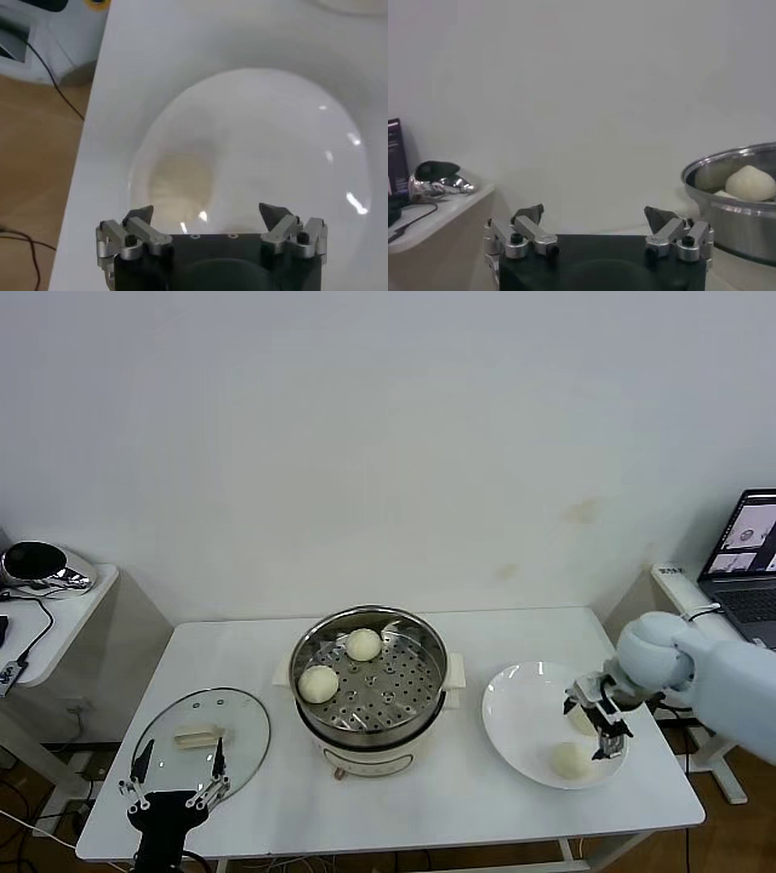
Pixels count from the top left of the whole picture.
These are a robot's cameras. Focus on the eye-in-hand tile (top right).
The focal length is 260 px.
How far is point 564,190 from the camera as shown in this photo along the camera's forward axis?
752 millimetres

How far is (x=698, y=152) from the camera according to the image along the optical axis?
0.699m

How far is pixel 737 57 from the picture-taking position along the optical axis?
0.663 m

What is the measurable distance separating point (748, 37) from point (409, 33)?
0.931 meters

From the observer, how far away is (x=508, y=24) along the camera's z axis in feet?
2.376

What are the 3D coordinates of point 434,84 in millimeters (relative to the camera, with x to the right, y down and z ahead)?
(-431, -179, 763)

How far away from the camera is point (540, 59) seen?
723 millimetres

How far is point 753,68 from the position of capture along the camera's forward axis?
66.0 centimetres

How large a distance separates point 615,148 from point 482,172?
1.313 ft

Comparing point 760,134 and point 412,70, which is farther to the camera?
point 412,70

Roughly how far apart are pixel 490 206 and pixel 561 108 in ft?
1.189

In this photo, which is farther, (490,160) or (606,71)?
(490,160)

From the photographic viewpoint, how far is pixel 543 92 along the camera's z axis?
0.730m

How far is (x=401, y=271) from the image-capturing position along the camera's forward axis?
2.720 feet

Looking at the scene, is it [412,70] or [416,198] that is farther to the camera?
[412,70]

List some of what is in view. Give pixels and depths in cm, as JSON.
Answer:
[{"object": "baozi", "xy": [752, 182], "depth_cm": 42.9}]

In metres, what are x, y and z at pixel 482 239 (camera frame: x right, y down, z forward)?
(-0.305, 0.287, 0.794)

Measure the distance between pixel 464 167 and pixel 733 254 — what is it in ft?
2.343
